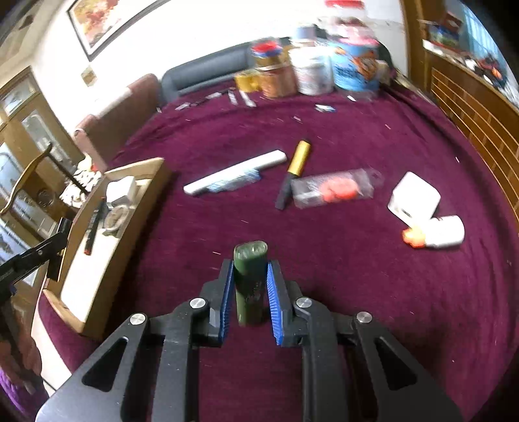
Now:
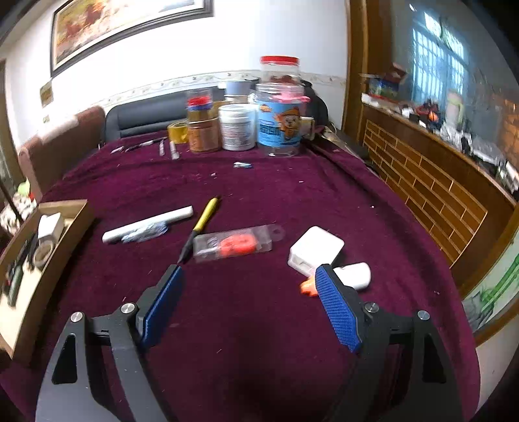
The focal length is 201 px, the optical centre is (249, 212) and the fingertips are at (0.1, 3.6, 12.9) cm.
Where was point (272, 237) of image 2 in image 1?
[372, 182]
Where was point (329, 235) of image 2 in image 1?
[425, 183]
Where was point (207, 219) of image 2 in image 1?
[302, 162]
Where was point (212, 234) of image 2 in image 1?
[310, 178]
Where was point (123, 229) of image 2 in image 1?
[207, 181]
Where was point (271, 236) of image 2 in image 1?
[371, 181]
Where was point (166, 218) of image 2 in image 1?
[255, 165]
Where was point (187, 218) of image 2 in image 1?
[280, 163]
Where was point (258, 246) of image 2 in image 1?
[359, 191]
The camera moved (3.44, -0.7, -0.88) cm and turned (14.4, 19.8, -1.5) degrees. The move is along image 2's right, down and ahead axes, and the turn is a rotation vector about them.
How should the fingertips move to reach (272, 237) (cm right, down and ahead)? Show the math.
Same point in image 1: (372, 182)
Lens distortion: too large to triangulate
Estimated depth ≈ 22.7 cm
Right of the camera = (x - centre x) · depth / focal length = (272 - 249) · 22.7 / 201 = 2.6 cm
Down from the camera = (y - centre y) · depth / focal length = (237 - 212) · 22.7 / 201 = 2.8 cm
Offset = (right, down, depth) - fingertips = (2.6, 2.8, 22.7) - (0.1, 3.6, 12.9) = (2.5, -0.8, 9.8) cm
Would closing now pinch that exact spot? no
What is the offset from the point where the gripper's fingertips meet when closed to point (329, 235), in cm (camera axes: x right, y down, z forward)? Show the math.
Same point in image 1: (425, 183)
Lens distortion: too large to triangulate
Estimated depth ≈ 21.3 cm
Right of the camera ≈ 9.0 cm
Down from the camera ≈ 2.6 cm
Offset = (right, down, depth) - fingertips = (9.0, 2.6, 21.3) - (0.1, 3.6, 12.9) = (8.9, -1.0, 8.4) cm
Would closing now pinch that exact spot? no
